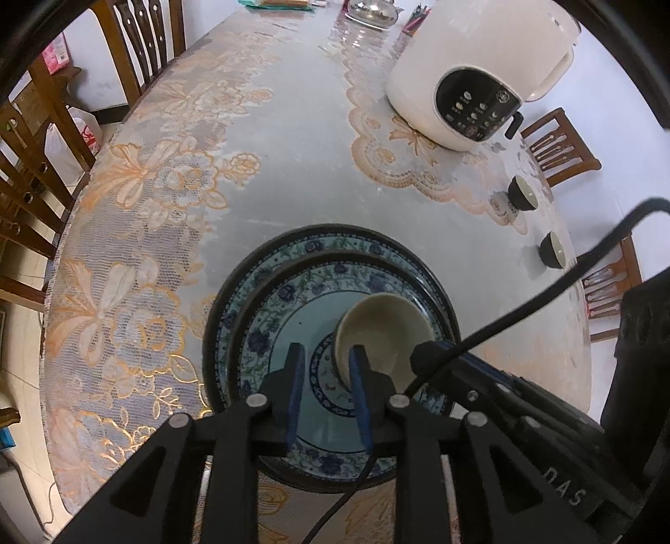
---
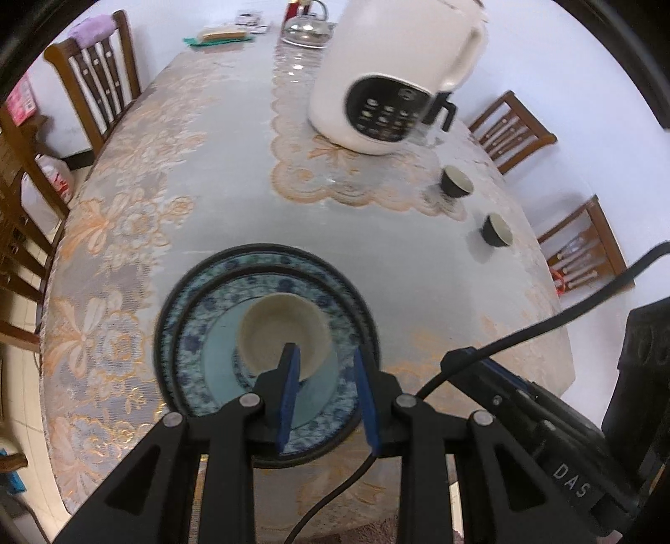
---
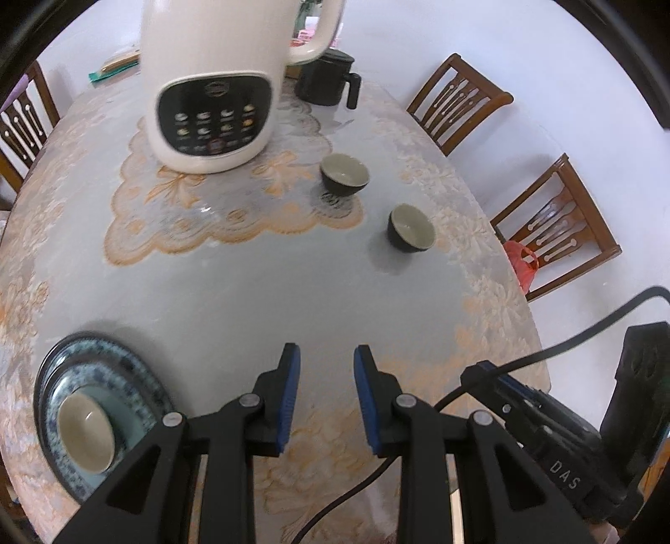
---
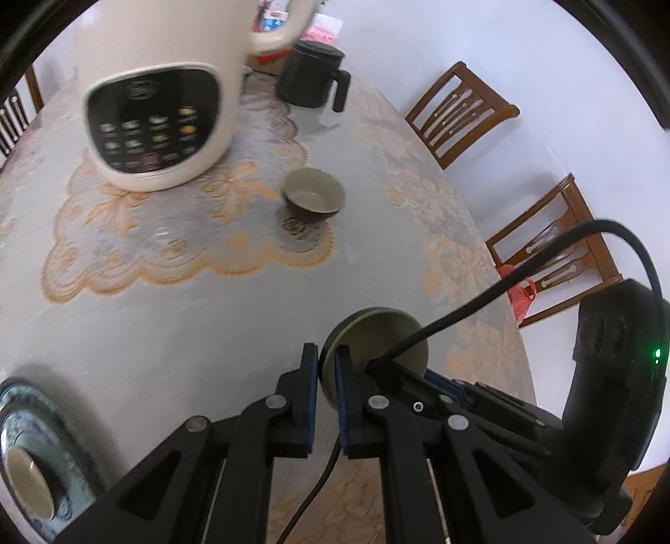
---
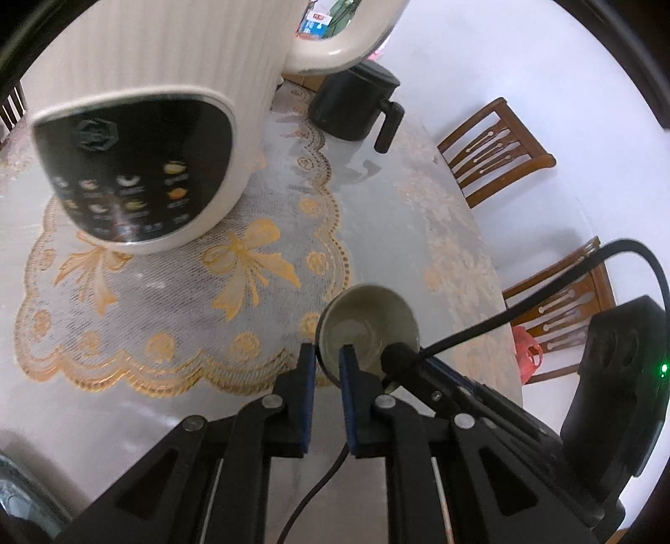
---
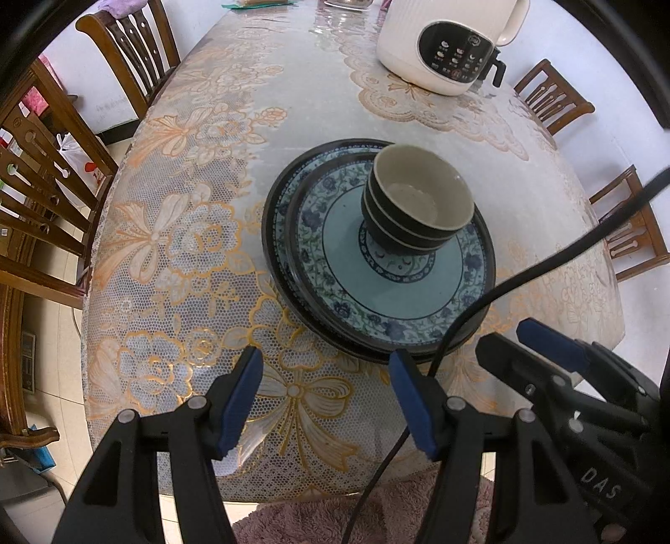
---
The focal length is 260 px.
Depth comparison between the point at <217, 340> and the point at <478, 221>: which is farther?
The point at <478, 221> is deeper.
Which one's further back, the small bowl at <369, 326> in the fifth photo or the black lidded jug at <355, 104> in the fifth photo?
The black lidded jug is further.
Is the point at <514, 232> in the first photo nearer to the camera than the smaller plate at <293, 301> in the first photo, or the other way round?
The smaller plate at <293, 301> in the first photo, it seems.
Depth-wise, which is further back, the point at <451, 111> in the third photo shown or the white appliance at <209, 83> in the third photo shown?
The point at <451, 111> in the third photo shown is further.
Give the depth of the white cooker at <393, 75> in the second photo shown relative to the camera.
I'd say 202 millimeters.
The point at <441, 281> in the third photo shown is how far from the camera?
The point at <441, 281> in the third photo shown sits about 285 millimeters away.
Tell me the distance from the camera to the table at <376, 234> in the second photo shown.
Its depth is about 274 millimeters.
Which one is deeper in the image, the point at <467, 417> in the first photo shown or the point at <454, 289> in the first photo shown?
Farther: the point at <454, 289> in the first photo shown
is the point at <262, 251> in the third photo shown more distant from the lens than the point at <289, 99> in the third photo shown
No
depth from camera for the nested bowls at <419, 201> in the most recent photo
The depth is 139 millimeters.
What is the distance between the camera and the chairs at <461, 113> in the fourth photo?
Estimated at 754 millimeters.
